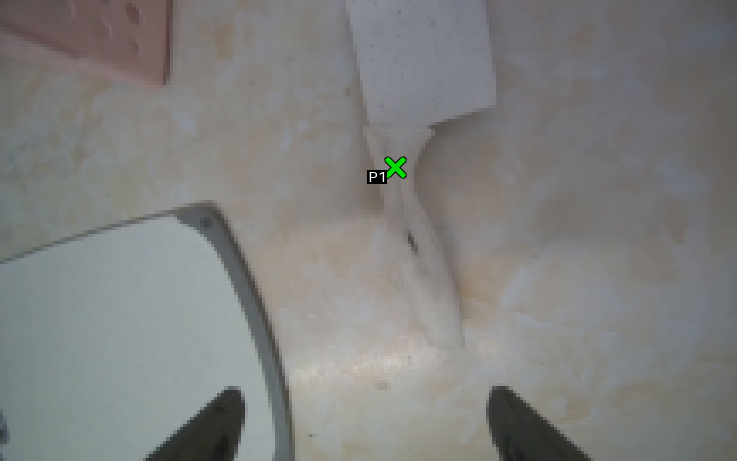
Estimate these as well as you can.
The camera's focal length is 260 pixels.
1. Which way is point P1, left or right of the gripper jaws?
Right.
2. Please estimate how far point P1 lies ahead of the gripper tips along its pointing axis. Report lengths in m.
Approximately 0.072 metres.
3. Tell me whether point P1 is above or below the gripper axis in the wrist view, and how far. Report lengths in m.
Up by 0.059 metres.
